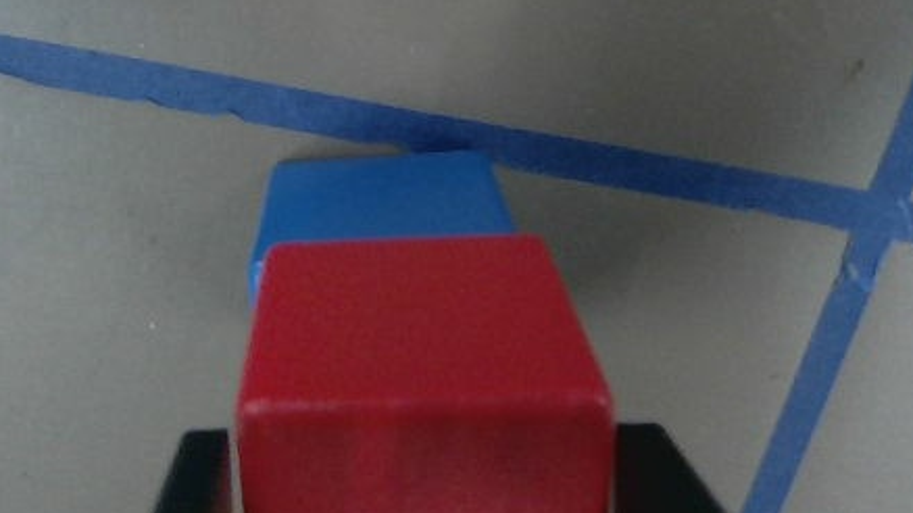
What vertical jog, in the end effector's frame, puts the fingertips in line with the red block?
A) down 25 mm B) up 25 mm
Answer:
B
